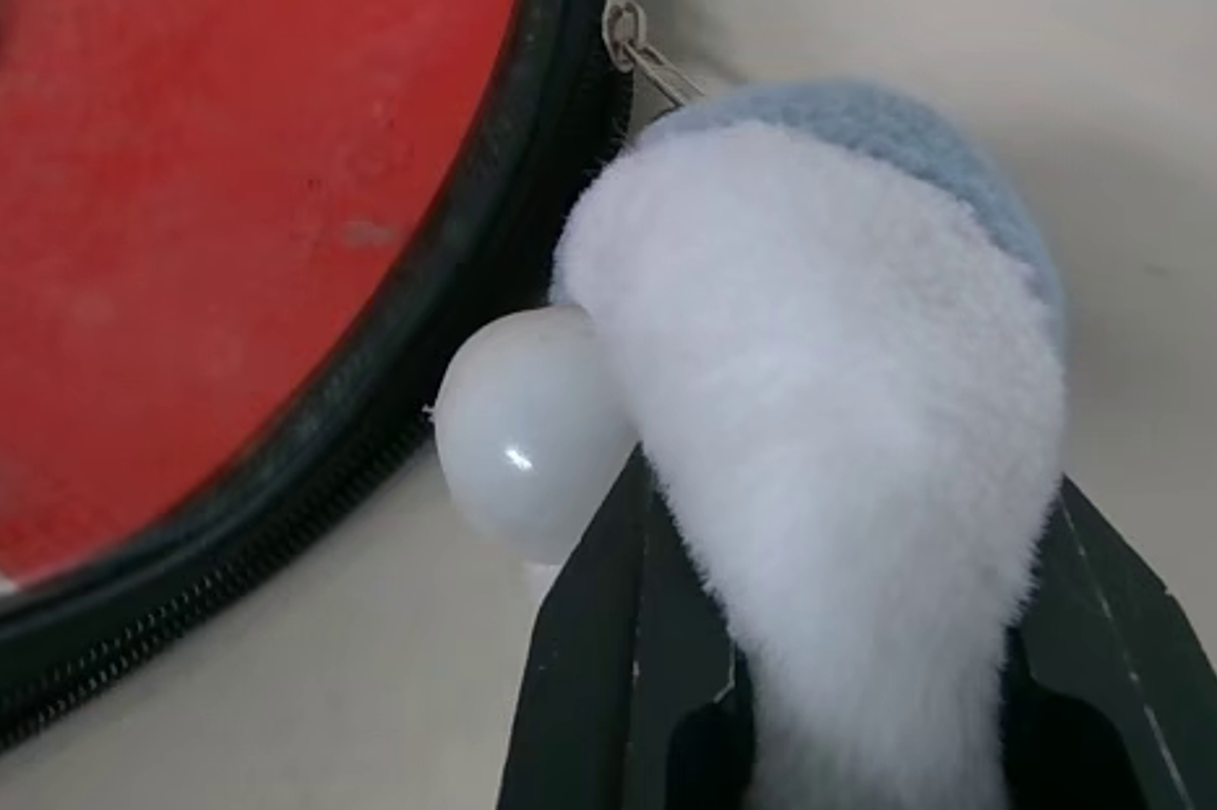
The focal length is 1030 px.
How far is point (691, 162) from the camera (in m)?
0.080
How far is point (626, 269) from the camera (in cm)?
8.2
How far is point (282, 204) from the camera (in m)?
0.147
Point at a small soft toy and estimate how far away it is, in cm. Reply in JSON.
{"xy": [806, 290], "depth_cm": 6.8}
